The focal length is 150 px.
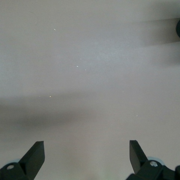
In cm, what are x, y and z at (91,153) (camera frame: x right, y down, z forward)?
(0.6, 29.1, 66.5)

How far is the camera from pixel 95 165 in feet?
2.213

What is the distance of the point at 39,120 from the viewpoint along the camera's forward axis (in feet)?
2.092

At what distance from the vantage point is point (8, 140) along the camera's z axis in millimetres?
648

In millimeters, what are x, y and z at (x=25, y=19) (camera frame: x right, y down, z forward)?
(-253, -277, 579)

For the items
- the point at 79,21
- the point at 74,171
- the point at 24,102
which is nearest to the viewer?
the point at 79,21

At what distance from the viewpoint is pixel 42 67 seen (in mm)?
607

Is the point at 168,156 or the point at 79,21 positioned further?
the point at 168,156

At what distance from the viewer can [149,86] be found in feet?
2.055

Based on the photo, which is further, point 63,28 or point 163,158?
point 163,158

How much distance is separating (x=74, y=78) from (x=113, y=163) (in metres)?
0.434

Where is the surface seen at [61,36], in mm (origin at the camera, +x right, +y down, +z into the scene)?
(-115, -216, 591)

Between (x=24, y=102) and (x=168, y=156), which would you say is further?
(x=168, y=156)

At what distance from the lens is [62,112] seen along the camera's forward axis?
2.083 ft

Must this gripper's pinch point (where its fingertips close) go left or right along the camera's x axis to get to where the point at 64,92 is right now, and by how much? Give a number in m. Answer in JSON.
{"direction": "left", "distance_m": 0.104}

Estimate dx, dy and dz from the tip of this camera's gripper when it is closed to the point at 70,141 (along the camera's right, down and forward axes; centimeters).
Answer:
(-8.3, 17.2, 49.1)

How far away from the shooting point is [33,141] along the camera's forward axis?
0.651 meters

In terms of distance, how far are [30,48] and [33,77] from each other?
0.373 ft

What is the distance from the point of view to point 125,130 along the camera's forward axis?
653 mm

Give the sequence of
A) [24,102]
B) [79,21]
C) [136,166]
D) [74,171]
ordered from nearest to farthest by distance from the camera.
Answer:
[136,166] < [79,21] < [24,102] < [74,171]

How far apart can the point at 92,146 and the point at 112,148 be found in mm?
91

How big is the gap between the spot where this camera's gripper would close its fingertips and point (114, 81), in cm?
47.9

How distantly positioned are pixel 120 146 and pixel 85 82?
33.5 centimetres

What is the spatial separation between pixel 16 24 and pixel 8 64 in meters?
0.162

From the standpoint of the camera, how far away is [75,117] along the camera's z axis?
2.097ft

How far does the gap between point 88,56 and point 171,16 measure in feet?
1.253

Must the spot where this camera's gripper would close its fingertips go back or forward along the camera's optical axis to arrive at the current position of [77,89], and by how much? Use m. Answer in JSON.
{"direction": "forward", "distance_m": 0.459}
